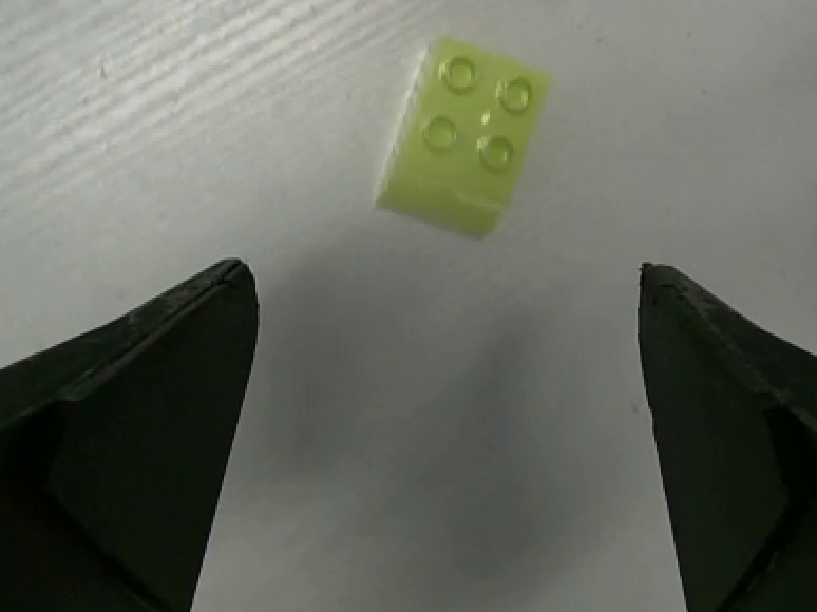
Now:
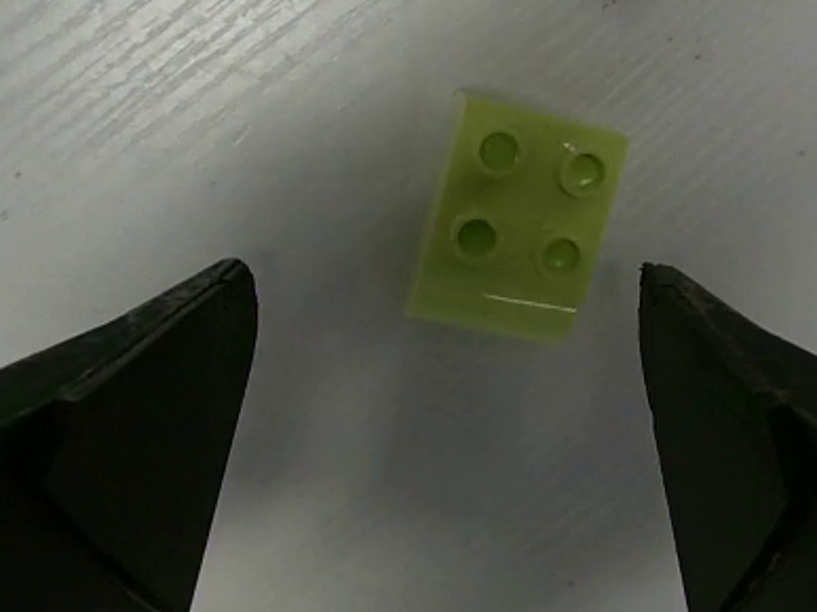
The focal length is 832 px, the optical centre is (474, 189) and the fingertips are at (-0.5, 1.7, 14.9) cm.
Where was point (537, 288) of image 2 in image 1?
[480, 173]
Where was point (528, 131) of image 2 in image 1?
[481, 60]
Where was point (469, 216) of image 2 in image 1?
[436, 114]
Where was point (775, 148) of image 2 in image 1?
[653, 110]
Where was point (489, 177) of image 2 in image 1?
[453, 89]
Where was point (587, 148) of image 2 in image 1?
[522, 77]
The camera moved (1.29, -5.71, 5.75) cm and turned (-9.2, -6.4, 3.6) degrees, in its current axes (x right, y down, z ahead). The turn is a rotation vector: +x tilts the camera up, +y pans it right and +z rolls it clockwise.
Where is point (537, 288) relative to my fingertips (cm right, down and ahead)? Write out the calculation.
Same point in image 1: (480, 173)
Lens distortion: small
With the camera's turn undone = (480, 173) rotated by (9.2, 6.4, -3.6) degrees = (569, 34)
Shift in y = 34 - 288 = -254 px
Pixels from centre = 34 - 189 = -155 px
Depth = (focal length * move down - pixels from centre * move ahead) / shift = (832 * (-5.71) - (-155) * 5.75) / (-254) = (-4750.72 - (-891.25)) / (-254) = -3859.47 / (-254) = 15.2 cm
Right of the camera = (x - centre x) * depth / focal length = (537 - 474) * 15.2 / 832 = 1.2 cm
Down from the camera = (y - centre y) * depth / focal length = (288 - 189) * 15.2 / 832 = 1.8 cm
From the fingertips = (right, down, depth) - fingertips = (1.2, 1.8, 15.2) - (-0.5, 1.7, 14.9) = (1.7, 0.1, 0.3) cm
Between the fingers? yes
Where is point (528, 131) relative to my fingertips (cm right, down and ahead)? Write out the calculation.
Same point in image 1: (481, 60)
Lens distortion: small
With the camera's turn undone = (481, 60) rotated by (9.2, 6.4, -3.6) degrees = (564, -86)
Shift in y = -86 - 131 = -217 px
Pixels from centre = -86 - 189 = -275 px
Depth = (focal length * move down - pixels from centre * move ahead) / shift = (832 * (-5.71) - (-275) * 5.75) / (-217) = (-4750.72 - (-1581.25)) / (-217) = -3169.47 / (-217) = 14.6 cm
Right of the camera = (x - centre x) * depth / focal length = (528 - 474) * 14.6 / 832 = 0.9 cm
Down from the camera = (y - centre y) * depth / focal length = (131 - 189) * 14.6 / 832 = -1.0 cm
From the fingertips = (right, down, depth) - fingertips = (0.9, -1.0, 14.6) - (-0.5, 1.7, 14.9) = (1.4, -2.7, -0.3) cm
Between the fingers? no
